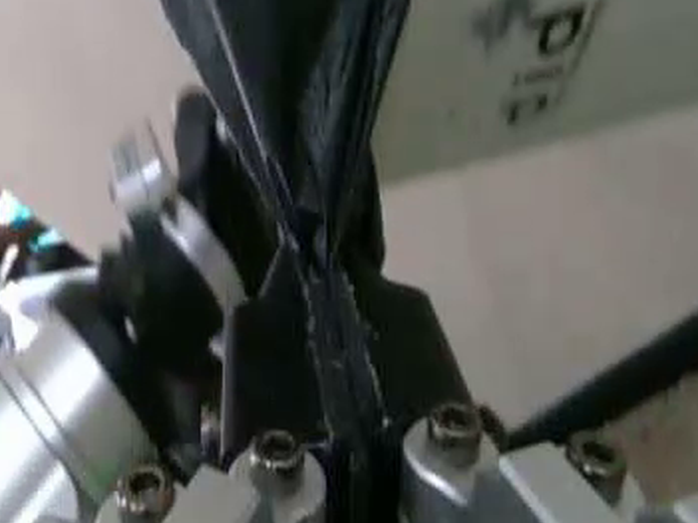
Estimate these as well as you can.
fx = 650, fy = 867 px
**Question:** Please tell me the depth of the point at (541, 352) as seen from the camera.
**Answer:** Roughly 75.7 centimetres from the viewpoint.

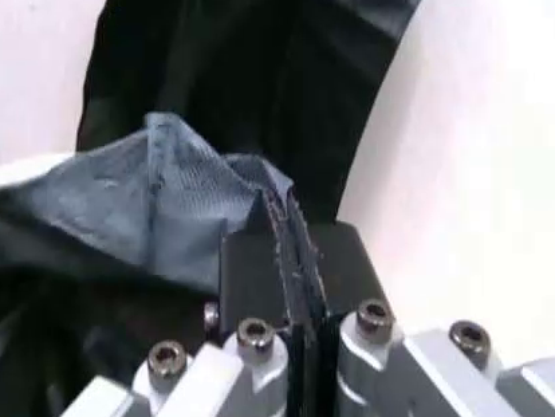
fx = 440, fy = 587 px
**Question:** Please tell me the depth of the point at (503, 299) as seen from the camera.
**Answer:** Roughly 34.6 centimetres from the viewpoint.

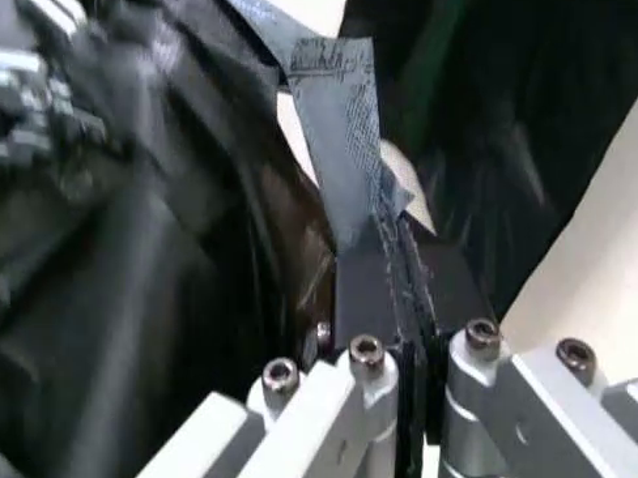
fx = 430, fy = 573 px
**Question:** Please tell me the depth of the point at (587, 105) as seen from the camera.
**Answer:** Roughly 23.9 centimetres from the viewpoint.

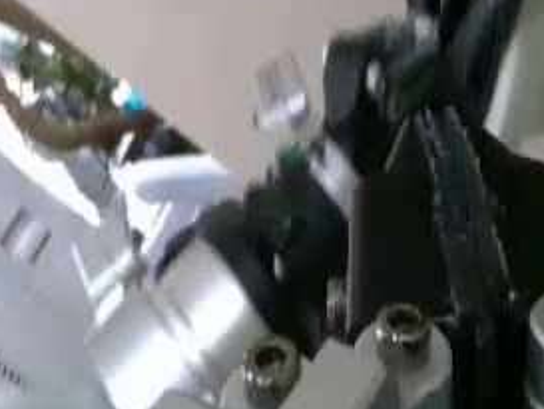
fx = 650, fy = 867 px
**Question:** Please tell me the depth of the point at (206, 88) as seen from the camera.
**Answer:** Roughly 80.6 centimetres from the viewpoint.

